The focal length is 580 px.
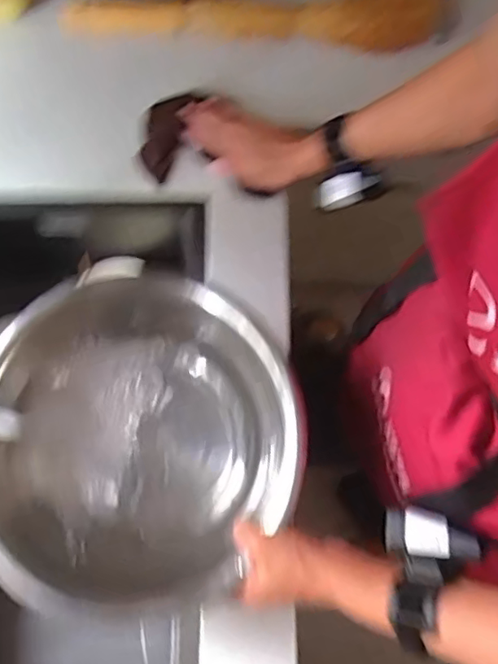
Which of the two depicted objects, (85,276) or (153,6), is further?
(85,276)

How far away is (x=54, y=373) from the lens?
0.633 metres

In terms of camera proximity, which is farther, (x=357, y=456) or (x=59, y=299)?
(x=357, y=456)

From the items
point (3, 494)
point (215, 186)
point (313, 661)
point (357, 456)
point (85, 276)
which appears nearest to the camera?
point (3, 494)

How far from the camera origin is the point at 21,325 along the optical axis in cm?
57.0

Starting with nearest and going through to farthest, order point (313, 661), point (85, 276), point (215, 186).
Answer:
point (215, 186)
point (85, 276)
point (313, 661)

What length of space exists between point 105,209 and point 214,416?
0.306m

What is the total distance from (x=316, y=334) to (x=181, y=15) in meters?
0.640

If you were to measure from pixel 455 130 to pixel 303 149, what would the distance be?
0.195m

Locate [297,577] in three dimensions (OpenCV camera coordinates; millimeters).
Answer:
(38, 200, 489)

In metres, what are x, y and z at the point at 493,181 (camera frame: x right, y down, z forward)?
(0.125, -0.078, 0.312)

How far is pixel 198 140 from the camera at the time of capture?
0.744 meters

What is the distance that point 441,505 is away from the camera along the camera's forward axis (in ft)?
1.517

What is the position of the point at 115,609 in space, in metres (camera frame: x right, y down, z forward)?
(-0.121, 0.250, 0.525)

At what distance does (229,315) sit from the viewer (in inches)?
23.34

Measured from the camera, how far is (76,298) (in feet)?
1.924

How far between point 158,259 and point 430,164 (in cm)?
41.4

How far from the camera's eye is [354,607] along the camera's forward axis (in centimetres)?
45.9

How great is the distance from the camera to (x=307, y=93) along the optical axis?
828 millimetres

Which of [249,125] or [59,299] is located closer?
[59,299]

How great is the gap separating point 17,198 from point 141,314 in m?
0.264

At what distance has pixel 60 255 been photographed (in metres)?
0.820

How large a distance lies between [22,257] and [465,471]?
0.633 meters
